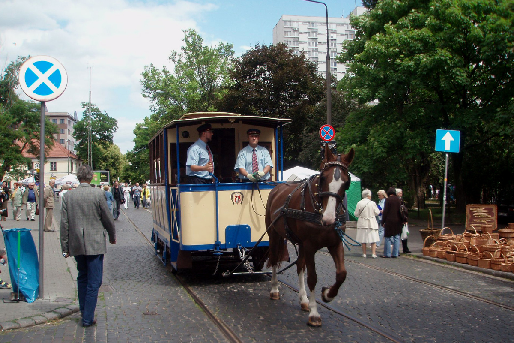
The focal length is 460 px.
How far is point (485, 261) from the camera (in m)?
9.57
